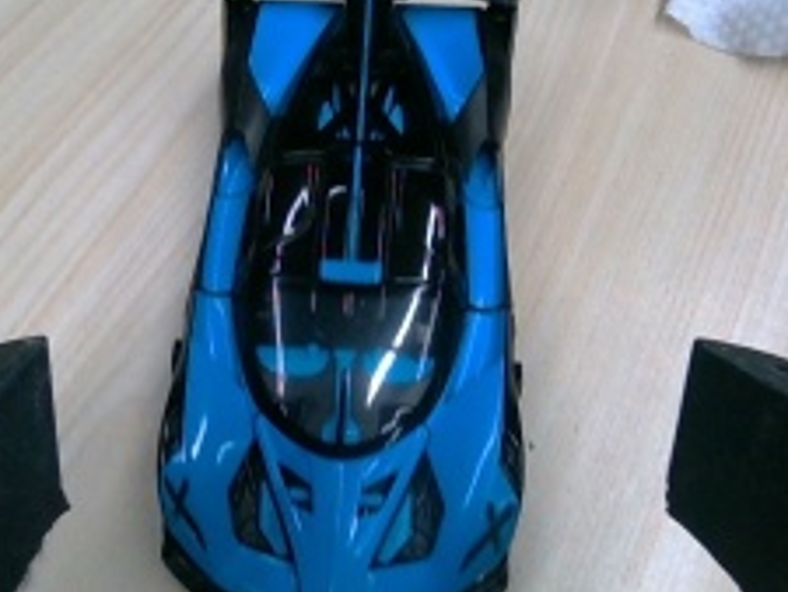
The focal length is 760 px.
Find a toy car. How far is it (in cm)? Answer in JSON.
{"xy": [341, 457], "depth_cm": 13.9}
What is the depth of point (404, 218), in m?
0.154
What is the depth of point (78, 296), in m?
0.181
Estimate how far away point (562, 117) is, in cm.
19.6
